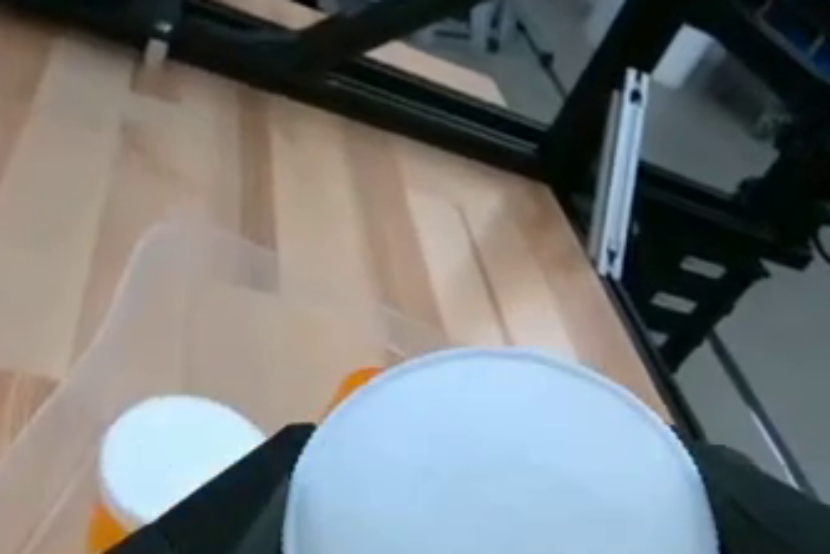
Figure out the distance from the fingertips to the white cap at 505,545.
around 2.4 centimetres

